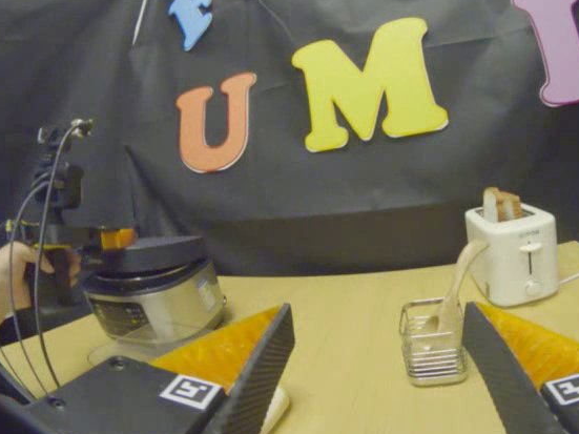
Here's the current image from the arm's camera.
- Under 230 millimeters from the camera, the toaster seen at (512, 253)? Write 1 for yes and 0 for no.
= 0
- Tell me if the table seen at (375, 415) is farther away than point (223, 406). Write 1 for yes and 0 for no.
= 1
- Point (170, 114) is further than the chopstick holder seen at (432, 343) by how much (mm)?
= 737
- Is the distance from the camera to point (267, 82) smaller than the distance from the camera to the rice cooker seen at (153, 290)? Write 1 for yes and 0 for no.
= 0
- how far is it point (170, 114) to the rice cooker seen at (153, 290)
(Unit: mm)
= 794
